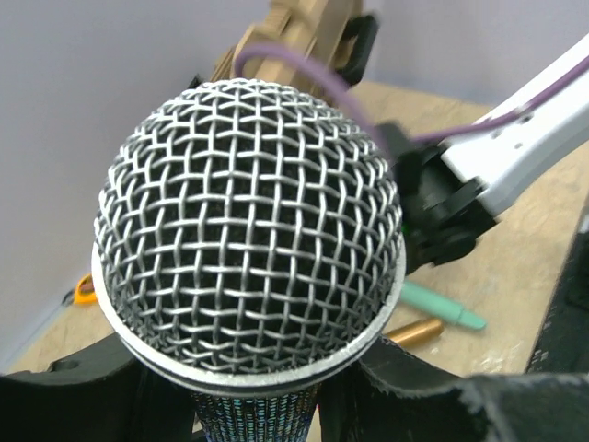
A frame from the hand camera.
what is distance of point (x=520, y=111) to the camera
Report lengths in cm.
roughly 28.9 cm
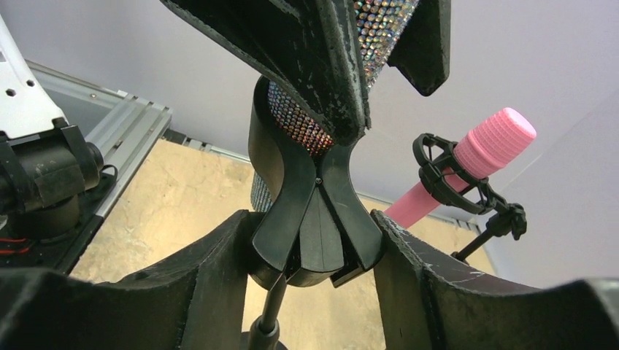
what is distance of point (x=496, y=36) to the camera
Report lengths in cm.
roughly 51.5 cm
